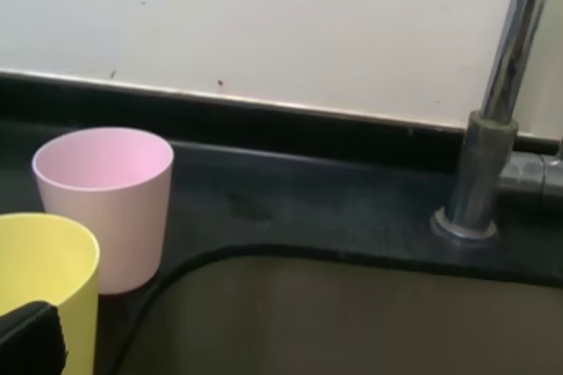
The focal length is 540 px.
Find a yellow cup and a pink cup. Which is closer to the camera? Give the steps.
Yellow cup: at (13, 259), depth ≈ 25.7 cm
Pink cup: at (103, 166), depth ≈ 34.7 cm
Comparison: 25.7 < 34.7
Closer: yellow cup
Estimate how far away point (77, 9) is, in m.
0.478
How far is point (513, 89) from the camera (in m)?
0.386
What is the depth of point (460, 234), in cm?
42.3
